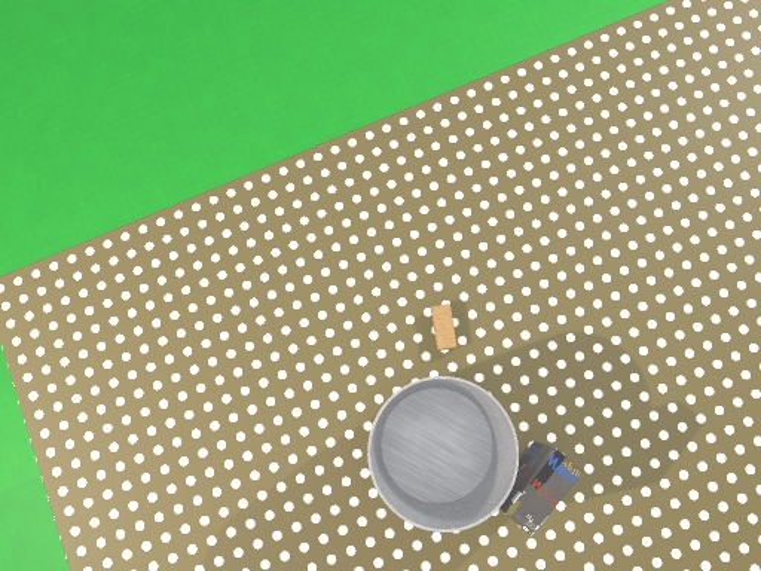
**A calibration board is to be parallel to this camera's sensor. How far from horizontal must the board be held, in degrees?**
11

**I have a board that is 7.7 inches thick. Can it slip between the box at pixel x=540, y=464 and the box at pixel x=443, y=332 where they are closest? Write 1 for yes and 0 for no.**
0

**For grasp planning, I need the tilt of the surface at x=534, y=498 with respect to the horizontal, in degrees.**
0

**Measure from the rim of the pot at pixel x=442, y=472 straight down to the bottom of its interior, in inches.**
4.0

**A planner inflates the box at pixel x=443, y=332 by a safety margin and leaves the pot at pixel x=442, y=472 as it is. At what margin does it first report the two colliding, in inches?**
1.6

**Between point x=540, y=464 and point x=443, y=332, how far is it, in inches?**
7.3

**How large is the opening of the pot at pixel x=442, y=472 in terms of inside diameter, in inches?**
5.7

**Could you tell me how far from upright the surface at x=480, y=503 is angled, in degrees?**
4

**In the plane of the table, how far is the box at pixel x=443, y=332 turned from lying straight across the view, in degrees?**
82

